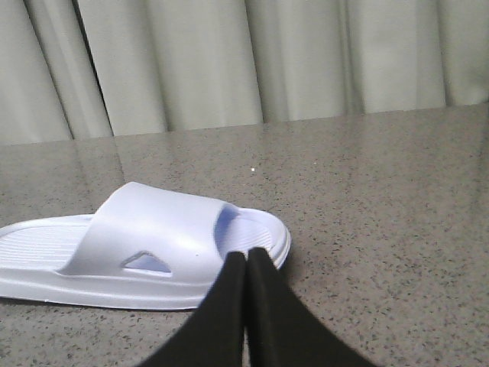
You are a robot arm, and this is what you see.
Query: Determine whether the gripper is lined up with the slipper near <145, 245> to a tolerance of 5 cm. Return a boolean.
Result: false
Query: Is the slipper near <145, 245> beyond where the jaws end up after a 7 cm advance along their pointing direction? Return a boolean.
Result: true
